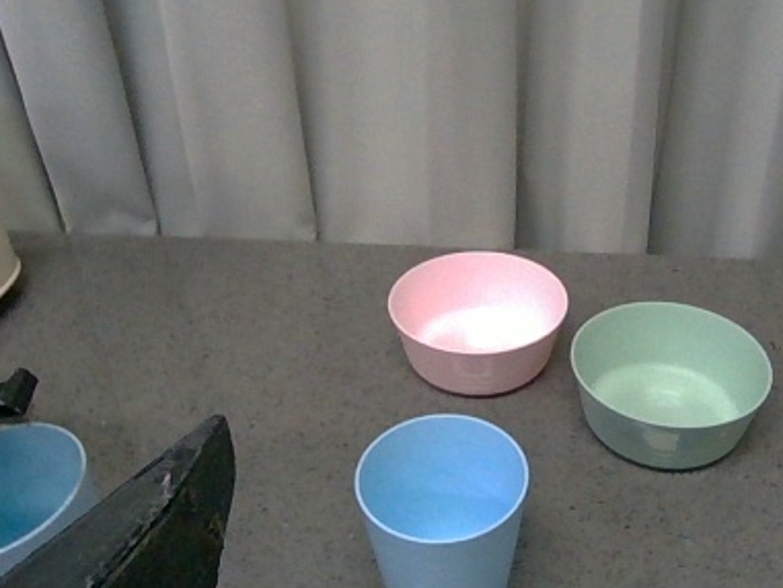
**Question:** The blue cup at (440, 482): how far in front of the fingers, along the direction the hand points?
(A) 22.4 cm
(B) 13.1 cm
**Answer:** A

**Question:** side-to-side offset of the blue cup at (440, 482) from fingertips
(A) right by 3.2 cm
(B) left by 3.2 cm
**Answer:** B

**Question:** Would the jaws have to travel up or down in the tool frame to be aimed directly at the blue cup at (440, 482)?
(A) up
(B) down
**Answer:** B

